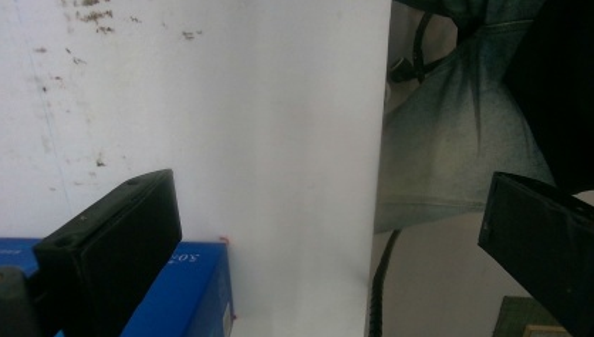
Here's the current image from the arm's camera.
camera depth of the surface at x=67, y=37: 253mm
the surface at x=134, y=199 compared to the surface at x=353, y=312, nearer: The surface at x=134, y=199
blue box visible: Yes
